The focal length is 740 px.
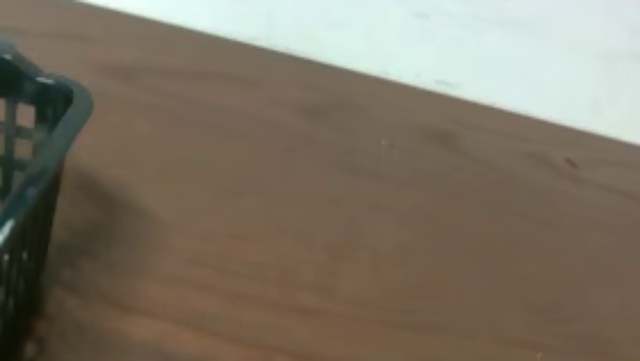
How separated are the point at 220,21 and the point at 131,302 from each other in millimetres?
309

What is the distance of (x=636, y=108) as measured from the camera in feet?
1.977

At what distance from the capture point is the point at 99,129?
16.99 inches

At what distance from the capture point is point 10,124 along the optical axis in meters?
0.291

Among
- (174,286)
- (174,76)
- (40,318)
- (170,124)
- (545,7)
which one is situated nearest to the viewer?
(40,318)

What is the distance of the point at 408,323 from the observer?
357mm

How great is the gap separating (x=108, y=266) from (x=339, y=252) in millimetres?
122

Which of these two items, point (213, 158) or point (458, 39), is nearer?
point (213, 158)

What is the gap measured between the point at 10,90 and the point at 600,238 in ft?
1.177

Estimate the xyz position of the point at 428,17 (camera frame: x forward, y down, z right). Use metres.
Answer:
(0.566, -0.117, 0.077)

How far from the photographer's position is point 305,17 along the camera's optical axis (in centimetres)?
57.0

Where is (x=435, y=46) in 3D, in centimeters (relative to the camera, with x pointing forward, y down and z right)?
(57.9, -9.8, 8.4)

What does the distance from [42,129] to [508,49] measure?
15.23 inches

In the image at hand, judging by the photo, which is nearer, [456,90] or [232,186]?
[232,186]

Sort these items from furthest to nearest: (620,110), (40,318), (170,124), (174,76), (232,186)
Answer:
1. (620,110)
2. (174,76)
3. (170,124)
4. (232,186)
5. (40,318)

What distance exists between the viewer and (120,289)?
323 mm

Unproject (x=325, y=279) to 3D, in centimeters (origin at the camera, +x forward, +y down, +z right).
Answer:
(36.8, 5.0, 0.2)

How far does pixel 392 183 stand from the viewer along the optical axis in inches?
18.32

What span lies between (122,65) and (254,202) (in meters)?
0.166

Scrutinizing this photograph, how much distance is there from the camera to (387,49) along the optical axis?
581 millimetres

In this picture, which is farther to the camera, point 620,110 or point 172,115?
point 620,110

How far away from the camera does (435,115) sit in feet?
1.865

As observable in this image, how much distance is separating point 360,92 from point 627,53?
19.7 centimetres
